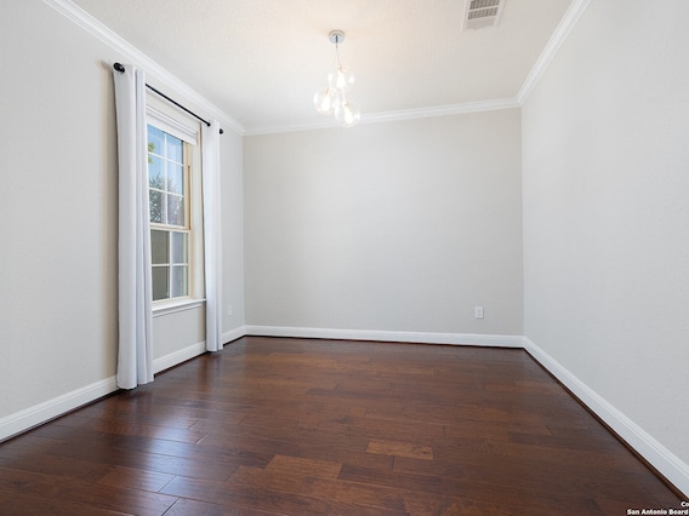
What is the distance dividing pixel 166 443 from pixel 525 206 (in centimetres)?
371

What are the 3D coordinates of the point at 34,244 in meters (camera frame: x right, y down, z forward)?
(-1.88, -0.09, 2.05)

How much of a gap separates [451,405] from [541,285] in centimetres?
156

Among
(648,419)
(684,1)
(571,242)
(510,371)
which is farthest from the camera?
(510,371)

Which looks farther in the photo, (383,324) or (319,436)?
(383,324)

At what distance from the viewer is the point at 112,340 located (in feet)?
8.43

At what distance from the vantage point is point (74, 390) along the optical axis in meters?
2.29

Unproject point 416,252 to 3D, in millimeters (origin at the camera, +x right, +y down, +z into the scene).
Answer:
(842, -65, 3937)

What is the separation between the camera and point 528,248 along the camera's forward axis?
11.6 feet

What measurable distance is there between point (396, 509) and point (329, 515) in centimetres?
27

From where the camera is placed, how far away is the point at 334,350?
371cm

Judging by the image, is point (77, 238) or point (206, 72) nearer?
point (77, 238)

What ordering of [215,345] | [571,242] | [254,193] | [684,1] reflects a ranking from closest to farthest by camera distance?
[684,1] → [571,242] → [215,345] → [254,193]

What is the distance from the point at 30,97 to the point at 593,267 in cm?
364

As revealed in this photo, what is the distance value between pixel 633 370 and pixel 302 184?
3569 millimetres

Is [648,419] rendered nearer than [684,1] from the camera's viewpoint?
No

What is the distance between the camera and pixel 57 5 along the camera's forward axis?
2.16 meters

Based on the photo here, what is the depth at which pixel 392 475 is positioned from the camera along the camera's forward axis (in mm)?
1566

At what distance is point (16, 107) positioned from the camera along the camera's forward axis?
196 centimetres

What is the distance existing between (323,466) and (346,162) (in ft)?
10.9

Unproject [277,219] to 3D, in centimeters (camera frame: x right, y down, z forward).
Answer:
(-86, -49, 434)

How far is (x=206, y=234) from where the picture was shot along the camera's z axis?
3.66 meters

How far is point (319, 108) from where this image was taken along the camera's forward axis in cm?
244
